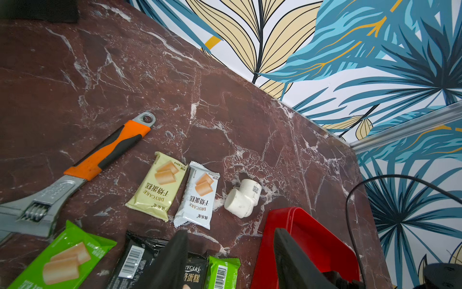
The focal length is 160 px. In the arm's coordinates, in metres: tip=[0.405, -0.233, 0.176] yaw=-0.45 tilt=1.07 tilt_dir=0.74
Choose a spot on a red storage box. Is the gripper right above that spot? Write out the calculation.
Red storage box: at (331, 255)
Where the gripper would land: (163, 234)
Gap right in the picture ≈ 0.351 m
Gap up in the picture ≈ -0.039 m
Picture right, in the arm's axes = (cos(yaw), sin(yaw)) = (cos(-0.45), sin(-0.45)) = (0.900, -0.435)
Picture up, in the arm's axes = (-sin(yaw), cos(yaw)) = (0.435, 0.900)
Move = gap right × picture right + gap up × picture up = 0.351 × (0.900, -0.435) + (-0.039) × (0.435, 0.900) = (0.299, -0.188) m
New position = tip + move = (0.405, -0.233) + (0.299, -0.188) = (0.704, -0.421) m
Distance to move = √(0.299² + (-0.188)²) = 0.353 m
Lined up (within 0.02 m)? 0.353 ≥ 0.02, so no
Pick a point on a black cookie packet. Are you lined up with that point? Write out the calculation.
Black cookie packet: at (143, 248)
Where the gripper would land: (163, 234)
Gap right in the picture ≈ -0.023 m
Gap up in the picture ≈ -0.012 m
Picture right, in the arm's axes = (cos(yaw), sin(yaw)) = (cos(-0.45), sin(-0.45)) = (0.900, -0.435)
Picture up, in the arm's axes = (-sin(yaw), cos(yaw)) = (0.435, 0.900)
Move = gap right × picture right + gap up × picture up = -0.023 × (0.900, -0.435) + (-0.012) × (0.435, 0.900) = (-0.026, -0.001) m
New position = tip + move = (0.405, -0.233) + (-0.026, -0.001) = (0.379, -0.234) m
Distance to move = √((-0.026)² + (-0.001)²) = 0.026 m
Lined up (within 0.02 m)? 0.026 ≥ 0.02, so no
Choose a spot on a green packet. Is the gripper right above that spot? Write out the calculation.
Green packet: at (222, 273)
Where the gripper would land: (163, 234)
Gap right in the picture ≈ 0.080 m
Gap up in the picture ≈ -0.044 m
Picture right, in the arm's axes = (cos(yaw), sin(yaw)) = (cos(-0.45), sin(-0.45)) = (0.900, -0.435)
Picture up, in the arm's axes = (-sin(yaw), cos(yaw)) = (0.435, 0.900)
Move = gap right × picture right + gap up × picture up = 0.080 × (0.900, -0.435) + (-0.044) × (0.435, 0.900) = (0.053, -0.074) m
New position = tip + move = (0.405, -0.233) + (0.053, -0.074) = (0.458, -0.307) m
Distance to move = √(0.053² + (-0.074)²) = 0.091 m
Lined up (within 0.02 m)? 0.091 ≥ 0.02, so no
